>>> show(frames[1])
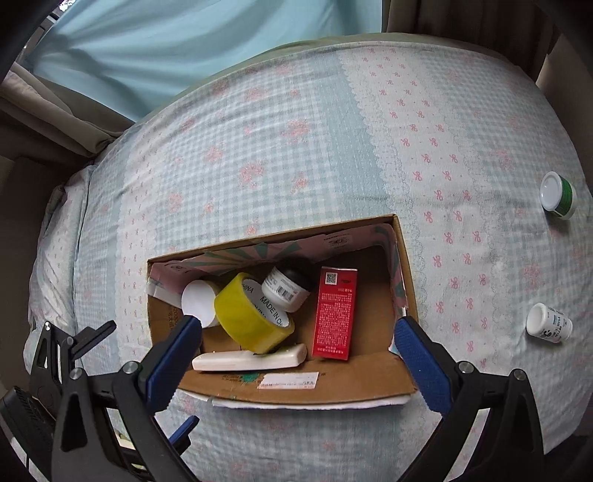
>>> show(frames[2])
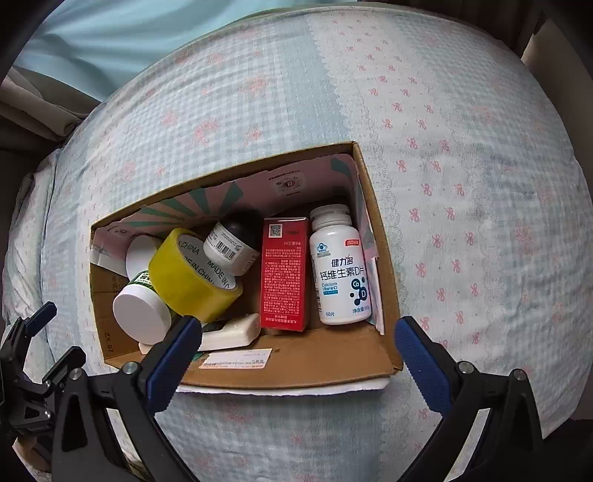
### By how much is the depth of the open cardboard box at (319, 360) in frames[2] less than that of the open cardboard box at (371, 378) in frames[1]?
2.4 cm

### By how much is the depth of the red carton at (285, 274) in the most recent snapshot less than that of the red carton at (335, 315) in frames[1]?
3.8 cm

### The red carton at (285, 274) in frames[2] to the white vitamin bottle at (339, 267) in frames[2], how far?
Roughly 4.7 cm

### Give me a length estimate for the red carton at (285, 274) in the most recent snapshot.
Roughly 9.9 cm

